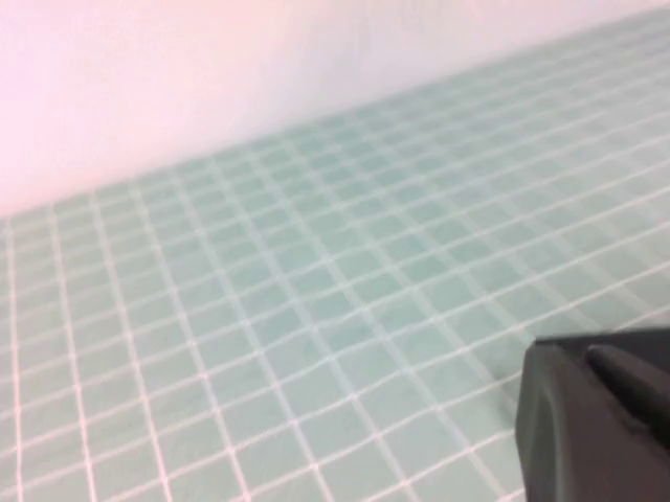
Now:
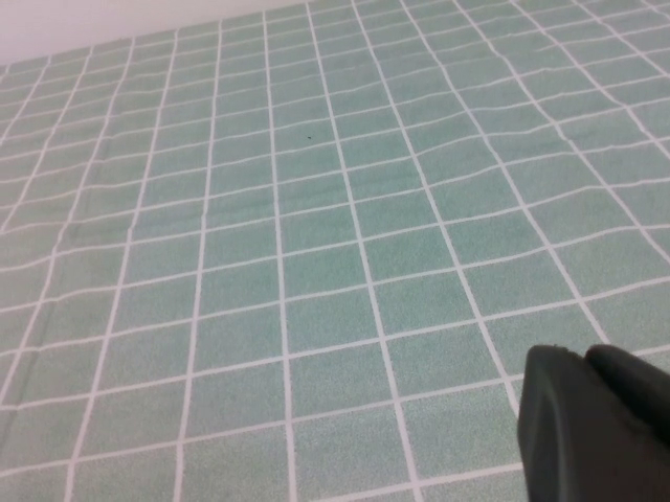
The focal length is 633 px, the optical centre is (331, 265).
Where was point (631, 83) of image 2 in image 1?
[411, 256]
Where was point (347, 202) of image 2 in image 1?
[210, 410]
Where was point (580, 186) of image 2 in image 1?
[388, 368]
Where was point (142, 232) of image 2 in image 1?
[29, 475]
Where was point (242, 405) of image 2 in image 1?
out of view
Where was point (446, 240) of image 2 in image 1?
[297, 438]
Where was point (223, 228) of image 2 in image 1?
[105, 457]
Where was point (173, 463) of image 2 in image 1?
out of view
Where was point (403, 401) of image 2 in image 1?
out of view
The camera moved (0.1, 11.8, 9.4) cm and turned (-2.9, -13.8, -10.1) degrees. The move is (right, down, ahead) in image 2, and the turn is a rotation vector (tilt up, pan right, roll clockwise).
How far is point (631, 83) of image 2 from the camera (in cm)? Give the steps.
Match in image 1: (411, 256)
Lens distortion: small
With the camera's turn undone = (411, 256) rotated by (2.9, 13.8, 10.1) degrees = (577, 251)
Disparity in y = 251 − 83 = 168 px
Pixels from centre = 251 − 265 = -14 px
Depth = (focal length × move down − pixels from centre × move ahead) ÷ disparity = (633 × 11.8 − (-14) × 9.4) ÷ 168 = (7469.4 − (-131.6)) ÷ 168 = 7601 ÷ 168 = 45.2 cm
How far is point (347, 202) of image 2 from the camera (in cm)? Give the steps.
Match in image 1: (210, 410)
Lens distortion: small
With the camera's turn undone = (210, 410) rotated by (2.9, 13.8, 10.1) degrees = (344, 365)
Disparity in y = 365 − 202 = 163 px
Pixels from centre = 365 − 265 = 100 px
Depth = (focal length × move down − pixels from centre × move ahead) ÷ disparity = (633 × 11.8 − 100 × 9.4) ÷ 163 = (7469.4 − 940) ÷ 163 = 6529.4 ÷ 163 = 40.1 cm
